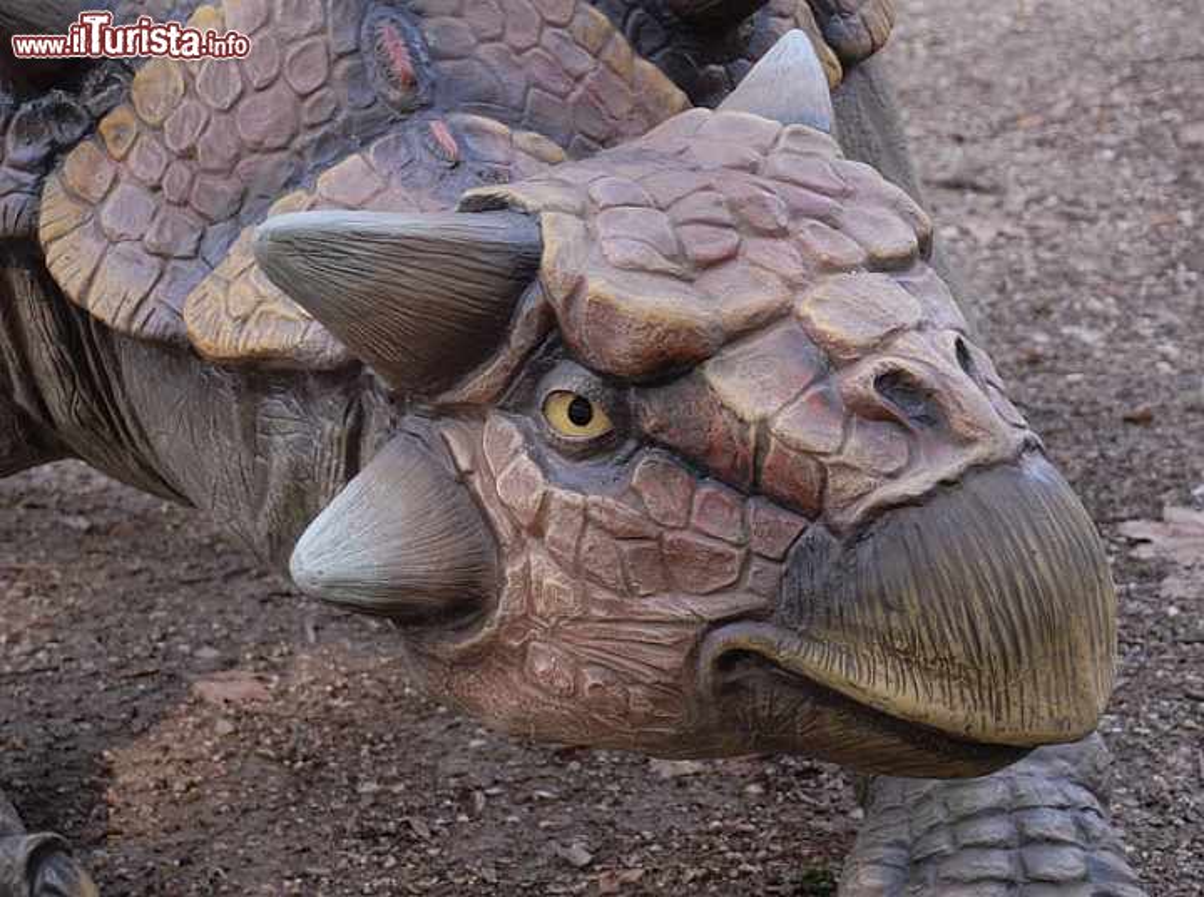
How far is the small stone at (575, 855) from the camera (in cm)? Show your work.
Endpoints: (558, 855), (593, 855)
True span ≈ 5.6 cm
Span in pixels = 593 − 558 = 35 px
Focal length ≈ 1950 px
Depth = focal length × true span ÷ span in pixels = 1950 × 5.6 ÷ 35 = 312.0 cm
